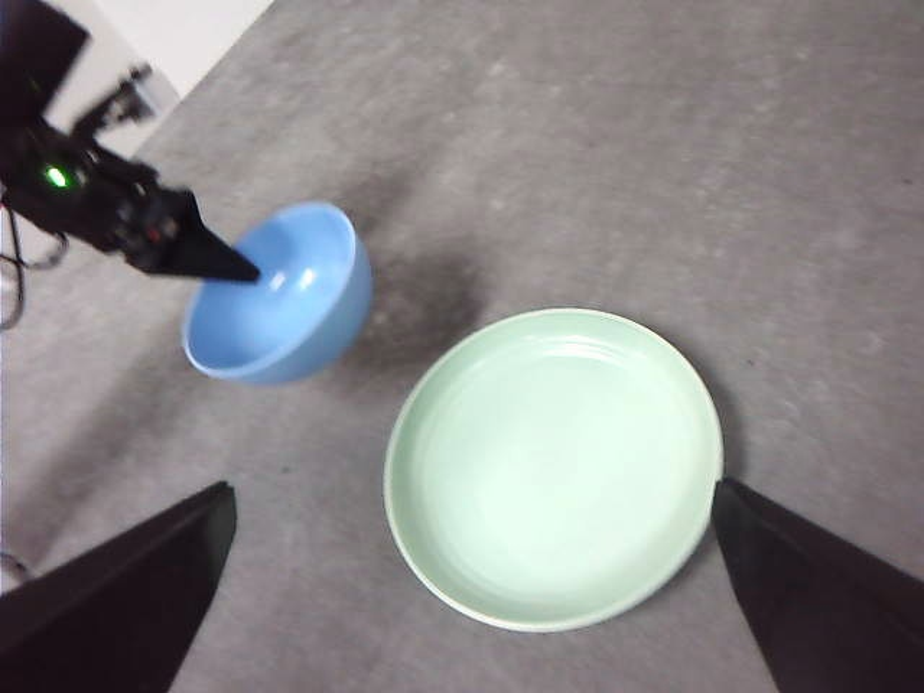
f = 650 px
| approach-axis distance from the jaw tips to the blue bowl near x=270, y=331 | 13.5 in |
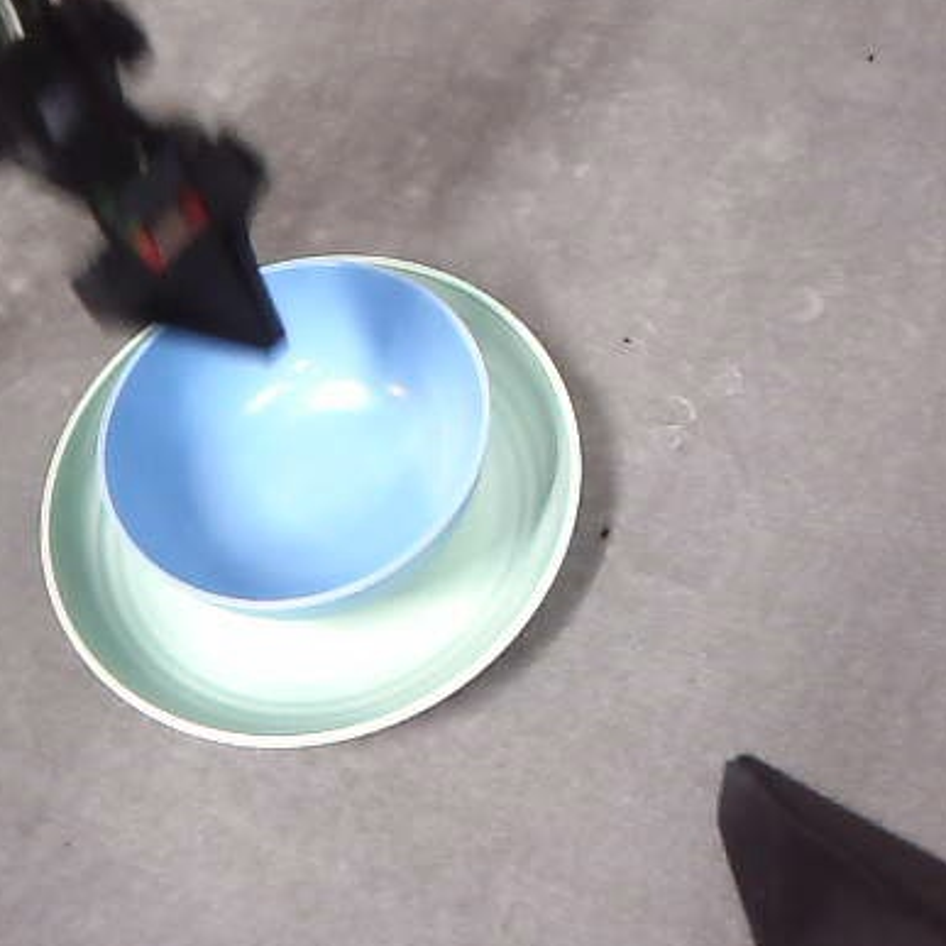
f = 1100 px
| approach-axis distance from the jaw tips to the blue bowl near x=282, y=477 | 11.9 in |
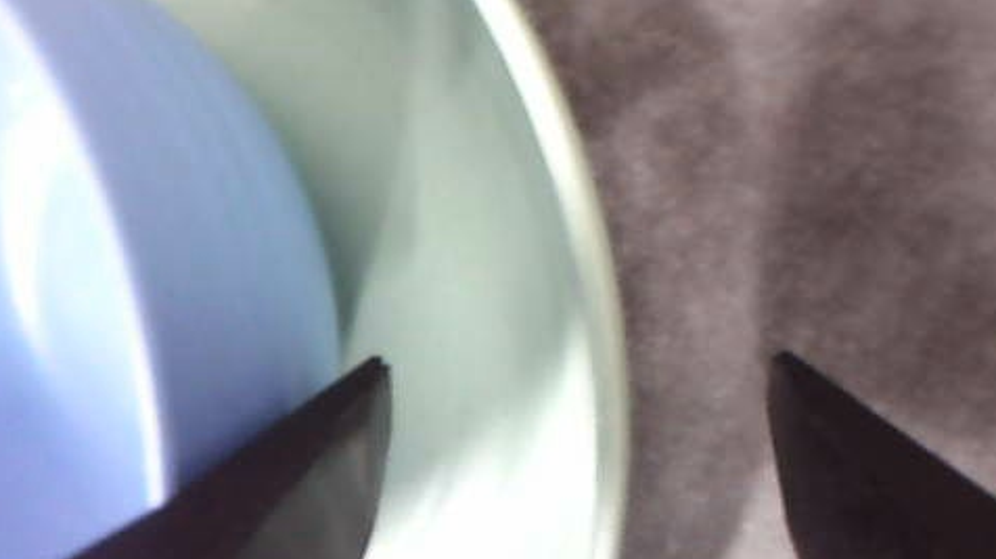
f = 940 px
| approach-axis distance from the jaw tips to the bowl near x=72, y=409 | 1.0 in |
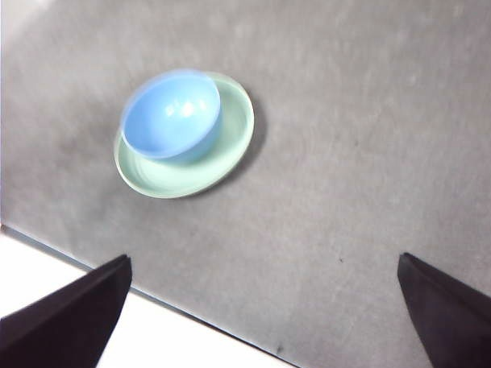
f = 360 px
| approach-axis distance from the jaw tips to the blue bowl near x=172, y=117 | 16.3 in |
